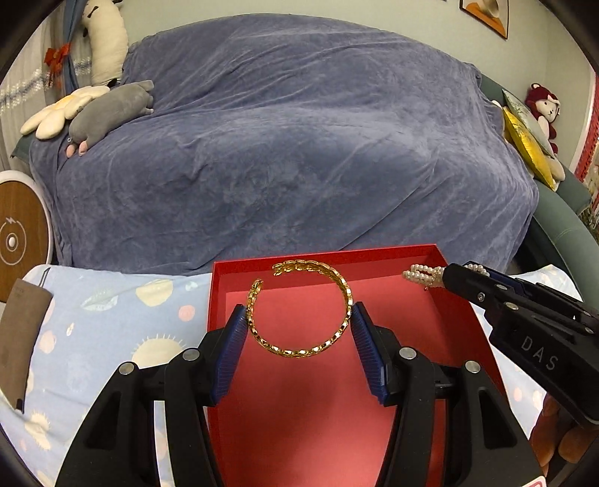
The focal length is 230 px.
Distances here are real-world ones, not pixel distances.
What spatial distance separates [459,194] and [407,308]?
0.611m

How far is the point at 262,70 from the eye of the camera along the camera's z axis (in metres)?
0.703

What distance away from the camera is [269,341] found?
201mm

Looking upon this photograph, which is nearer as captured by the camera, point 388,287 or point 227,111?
point 388,287

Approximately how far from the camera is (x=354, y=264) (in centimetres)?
23.5

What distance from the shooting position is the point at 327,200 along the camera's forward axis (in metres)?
0.619

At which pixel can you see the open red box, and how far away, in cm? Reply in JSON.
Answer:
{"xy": [461, 318], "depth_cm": 19.8}

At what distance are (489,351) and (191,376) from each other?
0.787 ft

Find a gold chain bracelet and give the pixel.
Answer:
(341, 283)

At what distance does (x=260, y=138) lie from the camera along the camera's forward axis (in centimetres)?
55.2

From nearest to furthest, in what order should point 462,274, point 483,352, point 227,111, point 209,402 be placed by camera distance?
point 209,402 < point 462,274 < point 483,352 < point 227,111

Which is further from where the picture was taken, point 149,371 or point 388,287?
point 388,287

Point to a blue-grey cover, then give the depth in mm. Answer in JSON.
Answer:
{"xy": [292, 150], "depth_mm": 556}

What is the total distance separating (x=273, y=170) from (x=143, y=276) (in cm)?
43.1

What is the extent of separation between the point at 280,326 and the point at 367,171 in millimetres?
508

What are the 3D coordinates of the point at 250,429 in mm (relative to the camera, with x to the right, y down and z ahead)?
(-41, 144, 144)

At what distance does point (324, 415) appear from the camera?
15.8 cm

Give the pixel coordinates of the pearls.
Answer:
[421, 274]

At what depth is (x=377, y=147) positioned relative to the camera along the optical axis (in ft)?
1.877

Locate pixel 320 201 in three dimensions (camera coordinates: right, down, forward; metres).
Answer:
(0.053, -0.137, 0.620)

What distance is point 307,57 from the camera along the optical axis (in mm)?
699
